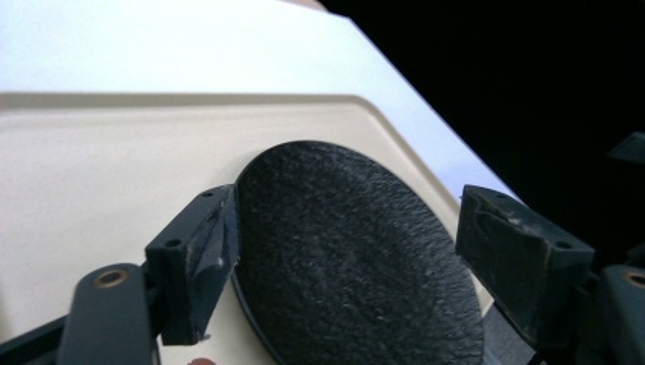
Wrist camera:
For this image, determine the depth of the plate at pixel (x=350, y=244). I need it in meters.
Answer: Approximately 0.246 m
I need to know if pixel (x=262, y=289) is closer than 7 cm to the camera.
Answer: No
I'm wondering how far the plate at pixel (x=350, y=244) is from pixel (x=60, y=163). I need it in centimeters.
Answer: Approximately 18.8 cm
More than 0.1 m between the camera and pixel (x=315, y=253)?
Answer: Yes
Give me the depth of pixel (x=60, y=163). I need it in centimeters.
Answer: Approximately 18.4 cm
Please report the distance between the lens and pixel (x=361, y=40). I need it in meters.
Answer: Approximately 0.611 m
